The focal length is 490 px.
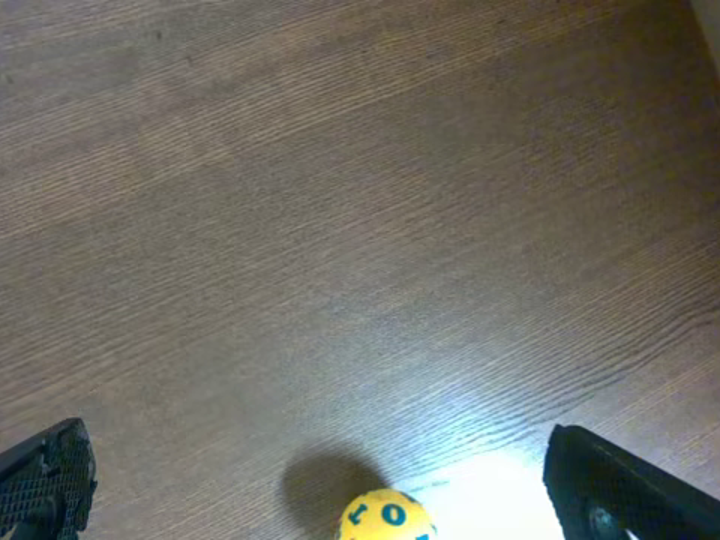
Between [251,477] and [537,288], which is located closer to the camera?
[251,477]

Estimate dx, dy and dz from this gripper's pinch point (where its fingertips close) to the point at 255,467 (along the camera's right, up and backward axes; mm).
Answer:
(-62, -96, -222)

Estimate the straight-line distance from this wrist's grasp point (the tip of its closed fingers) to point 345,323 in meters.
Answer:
0.246

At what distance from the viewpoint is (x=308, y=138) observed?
341mm

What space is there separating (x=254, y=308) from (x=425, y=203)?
0.147 metres

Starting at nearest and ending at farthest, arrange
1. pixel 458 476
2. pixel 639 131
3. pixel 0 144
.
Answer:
pixel 0 144 < pixel 458 476 < pixel 639 131

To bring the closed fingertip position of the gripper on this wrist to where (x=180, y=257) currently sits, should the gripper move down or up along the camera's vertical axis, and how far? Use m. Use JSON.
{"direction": "up", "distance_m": 0.043}

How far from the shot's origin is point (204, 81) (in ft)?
1.053

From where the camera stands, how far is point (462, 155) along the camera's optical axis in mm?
376

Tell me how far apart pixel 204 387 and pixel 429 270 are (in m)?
0.177

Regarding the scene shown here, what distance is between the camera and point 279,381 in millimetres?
325

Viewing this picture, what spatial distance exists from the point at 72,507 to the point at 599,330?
40.2 centimetres

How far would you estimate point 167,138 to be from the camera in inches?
12.26

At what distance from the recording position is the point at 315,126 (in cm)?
34.3

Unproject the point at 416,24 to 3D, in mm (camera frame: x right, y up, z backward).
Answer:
(42, 186, -371)

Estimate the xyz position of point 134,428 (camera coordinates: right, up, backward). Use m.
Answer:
(-0.142, -0.100, -0.296)

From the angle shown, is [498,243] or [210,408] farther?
[498,243]

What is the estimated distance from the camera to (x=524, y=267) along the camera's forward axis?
1.268 ft

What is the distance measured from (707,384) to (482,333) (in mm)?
220

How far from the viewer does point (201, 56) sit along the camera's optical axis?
32.1cm

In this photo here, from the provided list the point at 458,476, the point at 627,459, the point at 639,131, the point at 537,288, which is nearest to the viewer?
the point at 627,459

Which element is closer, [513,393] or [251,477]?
[251,477]

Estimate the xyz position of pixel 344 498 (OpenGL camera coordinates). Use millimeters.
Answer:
(-11, -157, -333)

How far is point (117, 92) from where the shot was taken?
0.997ft

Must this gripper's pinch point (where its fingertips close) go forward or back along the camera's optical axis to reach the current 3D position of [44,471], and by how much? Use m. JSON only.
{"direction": "back", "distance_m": 0.020}

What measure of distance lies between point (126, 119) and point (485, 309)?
285 millimetres

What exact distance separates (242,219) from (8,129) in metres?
0.153
